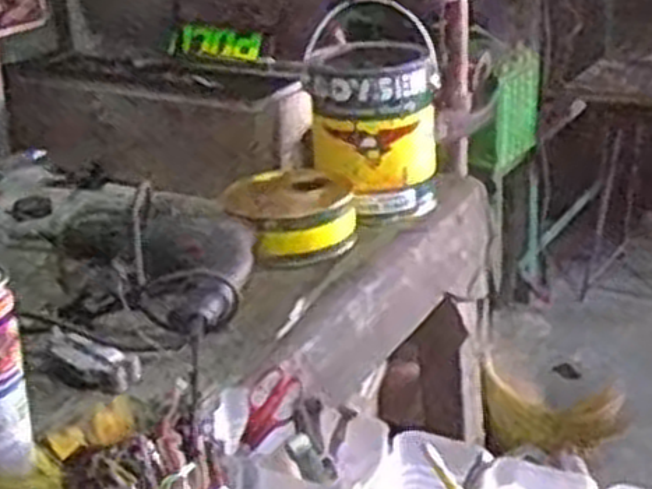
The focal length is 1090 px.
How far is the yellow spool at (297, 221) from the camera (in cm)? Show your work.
Edges: (221, 204), (356, 204)
Physical span ≈ 16.9 cm
Apparent span = 356 - 221 = 135 px
Depth = focal length * physical span / apparent span = 1090 * 16.9 / 135 = 136.5 cm
